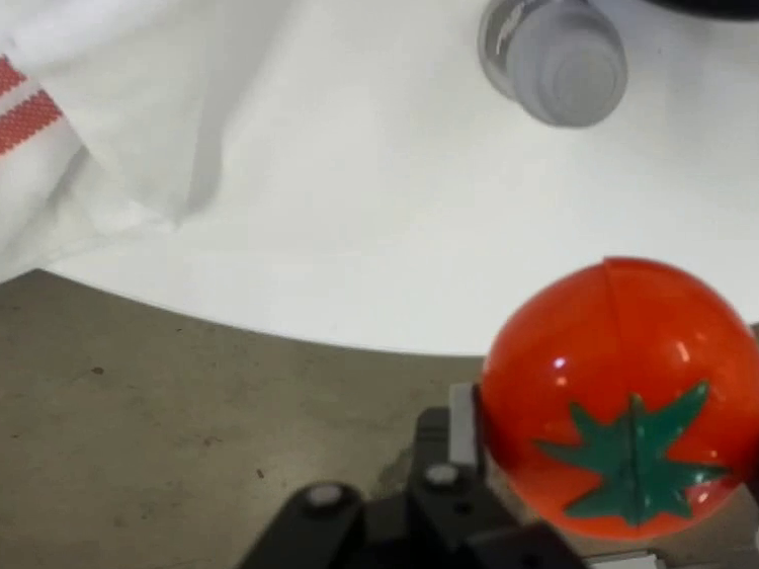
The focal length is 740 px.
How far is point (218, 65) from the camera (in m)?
0.275
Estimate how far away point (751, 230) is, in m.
0.347
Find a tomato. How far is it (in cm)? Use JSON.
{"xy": [610, 326], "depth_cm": 13.9}
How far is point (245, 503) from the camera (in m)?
1.384
